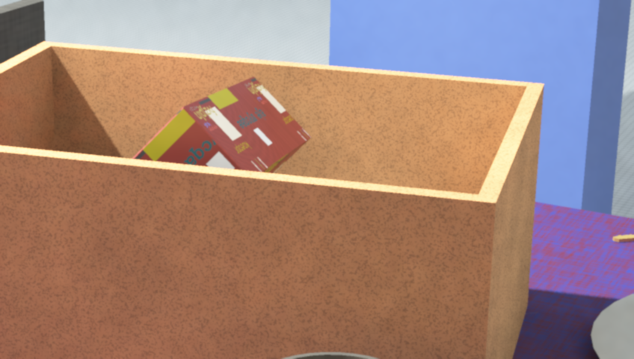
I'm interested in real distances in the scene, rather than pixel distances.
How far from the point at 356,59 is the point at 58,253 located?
1885 millimetres

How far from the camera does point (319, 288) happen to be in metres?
0.82

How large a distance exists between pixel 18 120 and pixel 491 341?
40.6cm

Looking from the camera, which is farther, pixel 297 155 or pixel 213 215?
pixel 297 155

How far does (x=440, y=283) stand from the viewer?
2.629 feet

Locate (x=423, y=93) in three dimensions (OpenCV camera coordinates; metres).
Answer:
(0.076, -0.062, 1.031)

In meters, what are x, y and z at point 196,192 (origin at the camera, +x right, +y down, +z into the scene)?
(-0.069, 0.007, 0.821)

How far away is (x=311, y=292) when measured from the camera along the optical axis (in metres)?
0.82

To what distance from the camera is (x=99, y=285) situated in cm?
85.6

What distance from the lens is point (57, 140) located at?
1.11 m

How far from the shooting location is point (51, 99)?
110.1 centimetres

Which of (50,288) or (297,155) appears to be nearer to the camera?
(50,288)

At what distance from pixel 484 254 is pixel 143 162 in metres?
0.20

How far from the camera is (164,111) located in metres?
1.08

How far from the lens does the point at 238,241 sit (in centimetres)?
82.4

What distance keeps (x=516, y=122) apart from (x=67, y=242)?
294 millimetres

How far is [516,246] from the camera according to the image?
3.050 feet

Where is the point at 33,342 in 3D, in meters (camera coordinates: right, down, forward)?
(-0.173, 0.099, 0.880)

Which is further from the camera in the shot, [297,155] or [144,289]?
[297,155]

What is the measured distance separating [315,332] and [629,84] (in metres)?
3.44

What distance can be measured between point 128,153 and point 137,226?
0.27 meters
